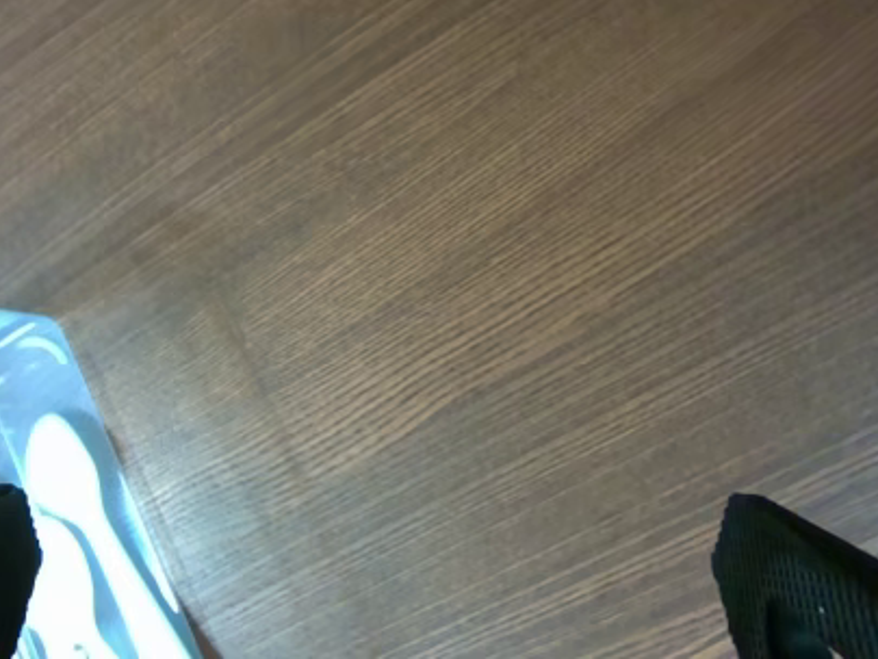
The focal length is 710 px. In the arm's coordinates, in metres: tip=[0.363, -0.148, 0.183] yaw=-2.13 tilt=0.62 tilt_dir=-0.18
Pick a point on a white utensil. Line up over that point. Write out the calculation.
White utensil: pixel (61, 482)
Going straight down, the gripper lands at: (502, 421)
Offset right in the picture: about -0.203 m
Offset up in the picture: about -0.033 m
Picture right, in the arm's axes = (cos(yaw), sin(yaw)) = (cos(-2.13), sin(-2.13)) = (-0.531, -0.848)
Picture up, in the arm's axes = (-sin(yaw), cos(yaw)) = (0.848, -0.531)
Move = offset right * picture right + offset up * picture up = -0.203 * (-0.531, -0.848) + (-0.033) * (0.848, -0.531) = (0.080, 0.190) m
Goal = tip + move = (0.363, -0.148) + (0.080, 0.190) = (0.443, 0.042) m
Distance to move = sqrt(0.080^2 + 0.190^2) = 0.206 m
Lined up already (within 0.02 m)? 0.206 >= 0.02, so no
